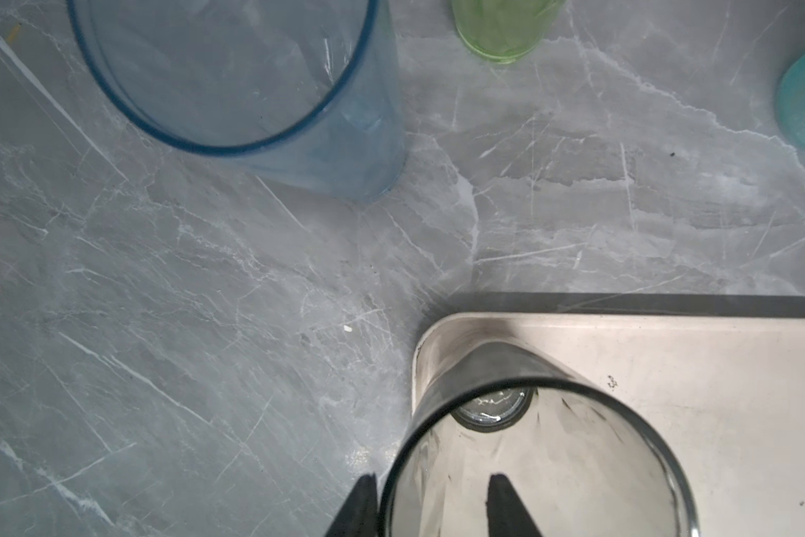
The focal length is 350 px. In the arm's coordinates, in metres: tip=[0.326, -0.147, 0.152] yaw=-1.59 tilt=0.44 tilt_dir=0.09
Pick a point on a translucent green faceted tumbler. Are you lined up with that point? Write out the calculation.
Translucent green faceted tumbler: pixel (505, 10)
Spot straight below the gripper: (442, 373)
Gap right in the picture ≈ 0.032 m
Gap up in the picture ≈ 0.176 m
Picture right, in the arm's axes = (cos(yaw), sin(yaw)) = (cos(-1.59), sin(-1.59)) = (-0.019, -1.000)
Picture up, in the arm's axes = (-sin(yaw), cos(yaw)) = (1.000, -0.019)
Move = gap right × picture right + gap up × picture up = 0.032 × (-0.019, -1.000) + 0.176 × (1.000, -0.019) = (0.175, -0.035) m
Goal = tip + move = (0.326, -0.147) + (0.175, -0.035) = (0.501, -0.182) m
Distance to move = √(0.175² + (-0.035)²) = 0.178 m
Lined up (within 0.02 m)? 0.178 ≥ 0.02, so no
